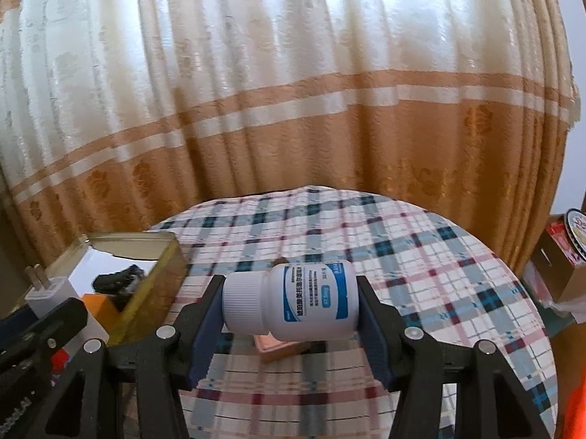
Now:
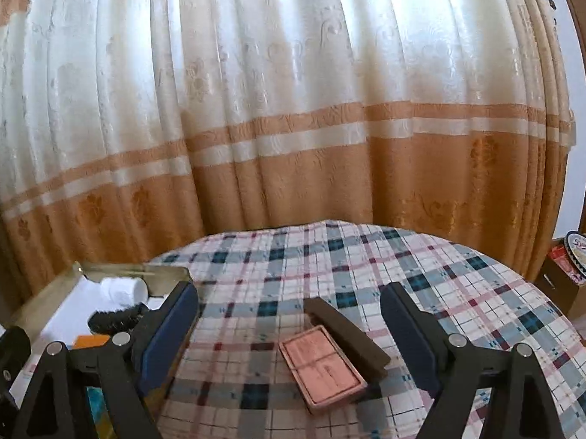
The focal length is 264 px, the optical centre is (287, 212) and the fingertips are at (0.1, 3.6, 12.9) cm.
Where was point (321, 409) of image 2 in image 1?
[270, 356]
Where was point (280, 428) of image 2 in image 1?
[237, 370]
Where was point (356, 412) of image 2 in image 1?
[301, 362]
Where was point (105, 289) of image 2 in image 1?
[107, 256]
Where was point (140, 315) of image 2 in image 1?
[133, 275]
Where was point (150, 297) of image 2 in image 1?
[144, 260]
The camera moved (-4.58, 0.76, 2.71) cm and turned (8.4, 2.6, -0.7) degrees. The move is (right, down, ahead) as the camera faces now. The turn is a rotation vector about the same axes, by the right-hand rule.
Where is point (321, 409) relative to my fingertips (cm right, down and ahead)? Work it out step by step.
In image 1: (270, 356)
Lens distortion: too large to triangulate
Estimated depth ≈ 13.9 cm
Right of the camera ≈ 2.3 cm
Down from the camera ≈ 13.2 cm
Offset = (right, down, depth) - fingertips = (2.3, 13.2, 13.9) - (0.1, 3.6, 12.9) = (2.2, 9.6, 1.0) cm
Between the fingers? no
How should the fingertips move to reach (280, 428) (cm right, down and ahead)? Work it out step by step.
In image 1: (237, 370)
Lens distortion: too large to triangulate
Estimated depth ≈ 13.5 cm
Right of the camera ≈ -0.5 cm
Down from the camera ≈ 14.7 cm
Offset = (right, down, depth) - fingertips = (-0.5, 14.7, 13.5) - (0.1, 3.6, 12.9) = (-0.6, 11.1, 0.6) cm
Between the fingers? no
